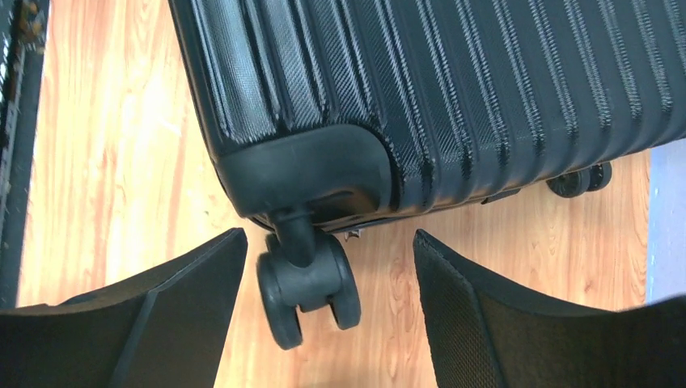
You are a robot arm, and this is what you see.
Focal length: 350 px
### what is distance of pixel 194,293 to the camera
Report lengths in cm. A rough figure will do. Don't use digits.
ten centimetres

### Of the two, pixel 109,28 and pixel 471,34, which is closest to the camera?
pixel 471,34

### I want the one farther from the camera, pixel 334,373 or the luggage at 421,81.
pixel 334,373

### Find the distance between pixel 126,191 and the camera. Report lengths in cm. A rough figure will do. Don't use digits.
thirty-three centimetres

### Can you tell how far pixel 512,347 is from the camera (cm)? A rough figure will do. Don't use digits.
six centimetres

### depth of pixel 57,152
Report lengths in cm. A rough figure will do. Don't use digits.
thirty-two centimetres

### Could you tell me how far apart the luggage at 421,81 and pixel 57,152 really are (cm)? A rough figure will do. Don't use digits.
thirty-four centimetres

